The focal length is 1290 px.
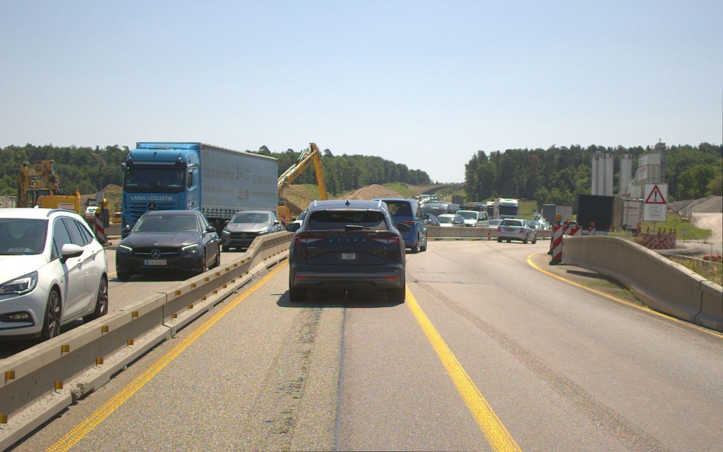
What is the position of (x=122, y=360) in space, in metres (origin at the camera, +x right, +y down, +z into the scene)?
(-2.10, 1.23, 11.47)

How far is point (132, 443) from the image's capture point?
8.33 meters

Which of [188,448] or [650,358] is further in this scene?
[650,358]

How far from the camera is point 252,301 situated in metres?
20.5

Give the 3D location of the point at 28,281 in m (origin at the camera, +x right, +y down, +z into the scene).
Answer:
(-3.41, 0.62, 13.31)

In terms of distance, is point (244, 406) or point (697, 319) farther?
point (697, 319)

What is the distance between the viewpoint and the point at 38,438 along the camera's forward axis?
8.39m

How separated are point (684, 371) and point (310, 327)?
522 cm

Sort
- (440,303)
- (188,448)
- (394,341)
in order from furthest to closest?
(440,303) > (394,341) > (188,448)

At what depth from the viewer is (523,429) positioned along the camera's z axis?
8.83 meters

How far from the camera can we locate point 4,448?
749 centimetres

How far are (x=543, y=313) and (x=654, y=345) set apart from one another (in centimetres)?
433

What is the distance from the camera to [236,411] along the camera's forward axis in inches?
375

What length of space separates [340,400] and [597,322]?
8252mm

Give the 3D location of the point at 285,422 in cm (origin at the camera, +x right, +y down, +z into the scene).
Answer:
(-52, 141, 916)

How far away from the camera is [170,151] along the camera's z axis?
48.0m

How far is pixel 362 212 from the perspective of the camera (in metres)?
18.9

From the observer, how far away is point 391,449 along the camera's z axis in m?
8.01

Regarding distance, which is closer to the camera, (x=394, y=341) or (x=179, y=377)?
(x=179, y=377)

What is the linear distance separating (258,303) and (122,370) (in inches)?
341

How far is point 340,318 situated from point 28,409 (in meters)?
9.05

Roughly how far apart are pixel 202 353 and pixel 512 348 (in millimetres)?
3380

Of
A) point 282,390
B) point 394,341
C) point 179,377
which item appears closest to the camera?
point 282,390
